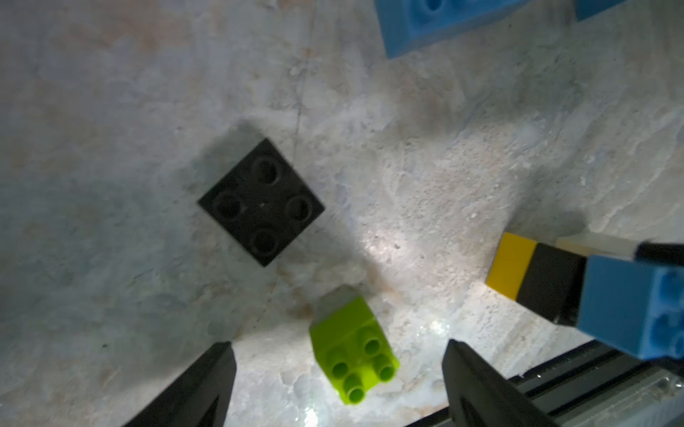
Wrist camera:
Assuming x increases rightward, does the yellow brick near (516, 248) have a larger x-coordinate than the image's centre pixel? Answer: Yes.
To bring the camera into contact with one of the small black square brick near (262, 203) or the yellow brick near (516, 248), which needs less travel? Answer: The small black square brick.
In pixel coordinates with the origin at the top-left and y increasing downward, which has the smaller y value: the yellow brick near (516, 248) or the lime brick near (357, 360)? Answer: The yellow brick.
By the rule that equal-sized things look smaller with distance, which of two equal-sized objects at these positions would seem smallest, the yellow brick near (516, 248) or the small black square brick near (262, 203)? Answer: The yellow brick.
With image rows numbered from the top starting at zero, is the row number of the yellow brick near (516, 248) smaller than that of the lime brick near (357, 360)? Answer: Yes.
To tow the yellow brick near (516, 248) toward the nearer side edge of the picture, do you pull it left? Answer: No.
